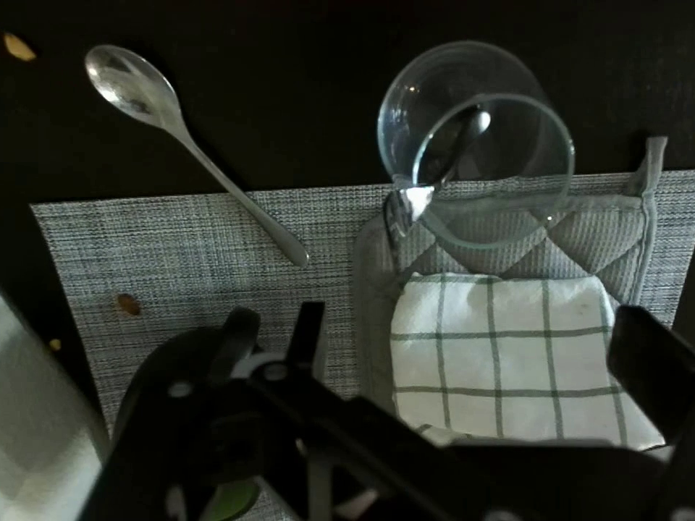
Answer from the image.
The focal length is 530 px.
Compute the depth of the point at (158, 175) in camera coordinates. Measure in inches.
Close to 13.2 in.

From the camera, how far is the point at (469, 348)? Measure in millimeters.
345 mm or so.

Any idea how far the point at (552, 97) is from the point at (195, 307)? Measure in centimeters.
27.5 cm or so.

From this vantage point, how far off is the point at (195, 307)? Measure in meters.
I'd estimate 0.385 m.

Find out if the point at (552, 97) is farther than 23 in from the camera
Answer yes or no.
no

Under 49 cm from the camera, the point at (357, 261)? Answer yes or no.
yes

